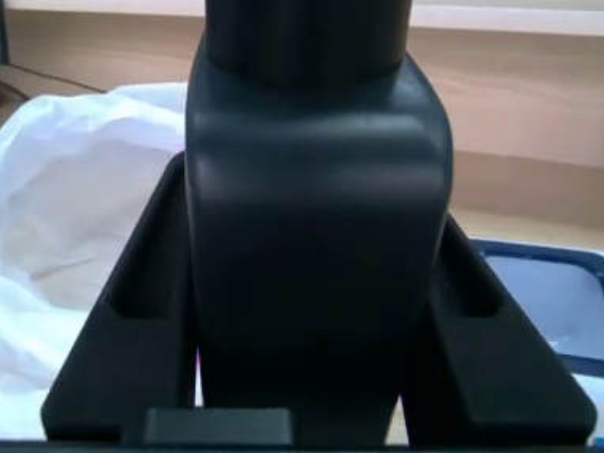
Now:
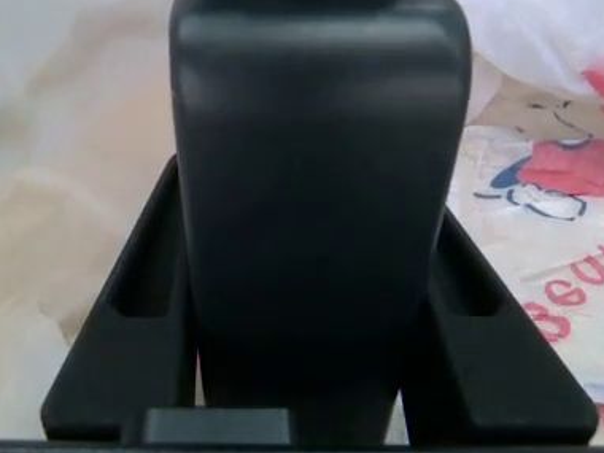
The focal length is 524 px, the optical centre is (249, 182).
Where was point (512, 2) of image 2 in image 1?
hidden
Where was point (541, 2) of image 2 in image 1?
hidden
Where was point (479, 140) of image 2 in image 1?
hidden
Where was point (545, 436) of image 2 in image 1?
on the gripper
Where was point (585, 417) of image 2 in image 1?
on the gripper
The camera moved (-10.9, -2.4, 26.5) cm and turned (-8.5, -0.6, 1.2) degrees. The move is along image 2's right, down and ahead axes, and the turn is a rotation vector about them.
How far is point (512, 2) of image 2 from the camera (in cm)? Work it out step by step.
In image 1: hidden, so can't triangulate
Depth by eye ≈ 19.9 cm
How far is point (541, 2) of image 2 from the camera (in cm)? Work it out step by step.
In image 1: hidden, so can't triangulate
Depth by eye ≈ 19.6 cm
